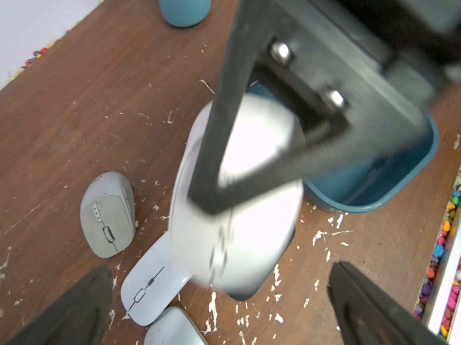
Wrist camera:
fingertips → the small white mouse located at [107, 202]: 0.232 m
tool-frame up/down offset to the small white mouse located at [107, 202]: 0.100 m down
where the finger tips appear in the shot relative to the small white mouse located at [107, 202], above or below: below
